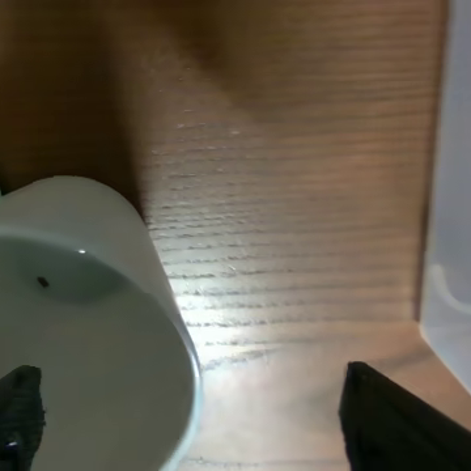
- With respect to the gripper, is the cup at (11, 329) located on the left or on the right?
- left
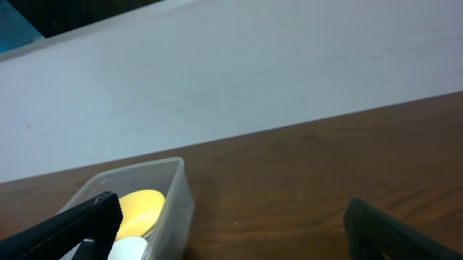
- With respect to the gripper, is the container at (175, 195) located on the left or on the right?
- left
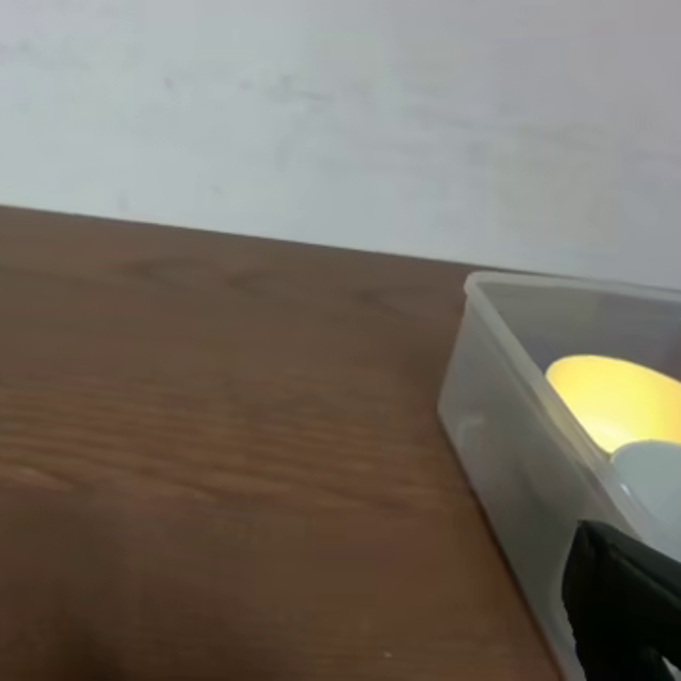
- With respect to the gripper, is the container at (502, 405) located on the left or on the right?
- right
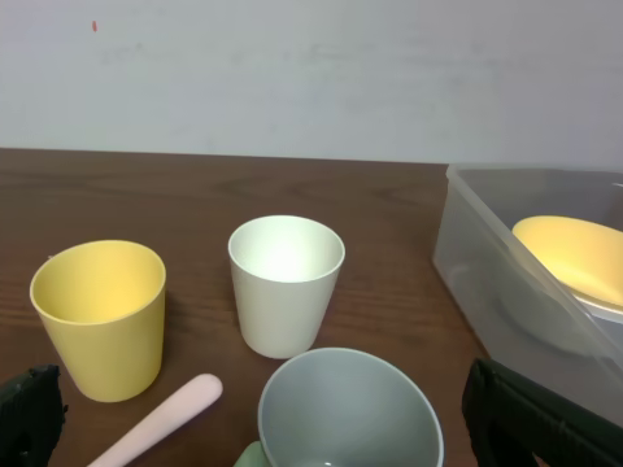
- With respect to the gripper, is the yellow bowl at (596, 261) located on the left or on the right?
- right
